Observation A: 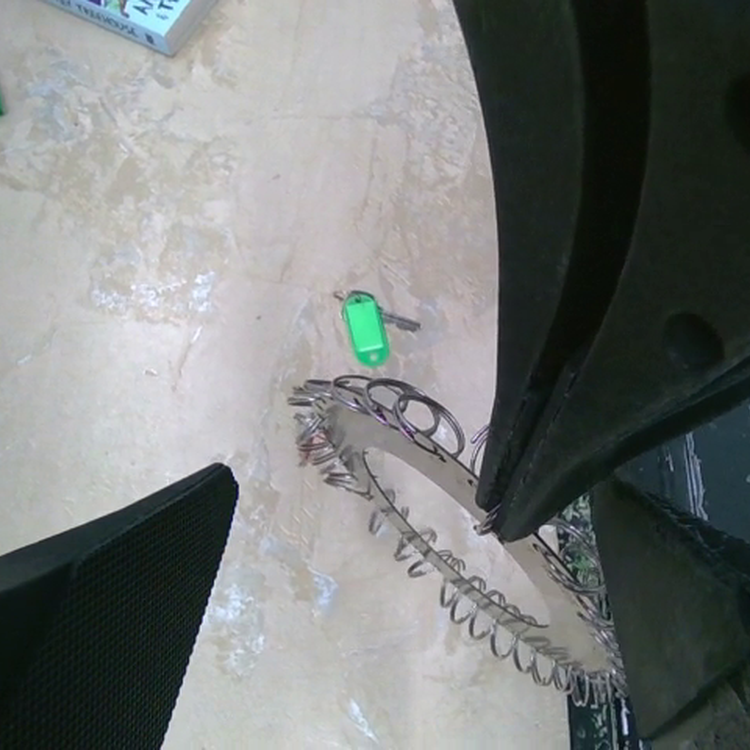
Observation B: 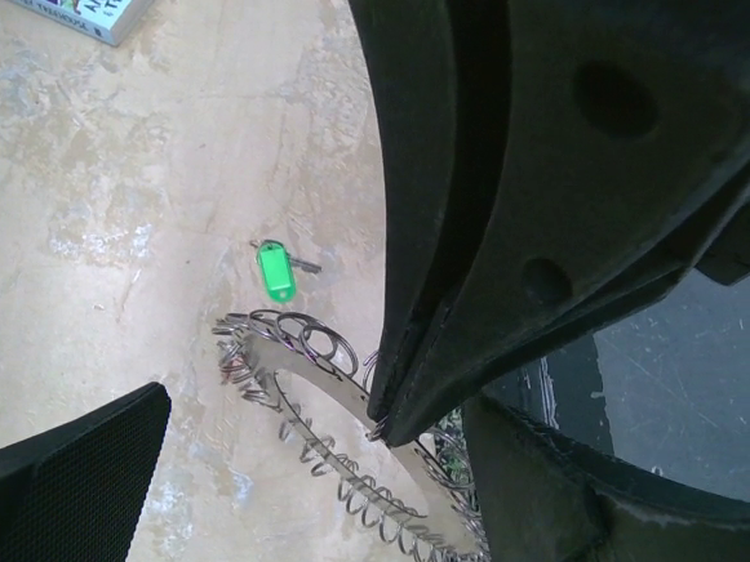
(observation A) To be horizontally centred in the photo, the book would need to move right.
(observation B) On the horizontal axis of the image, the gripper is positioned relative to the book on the right.
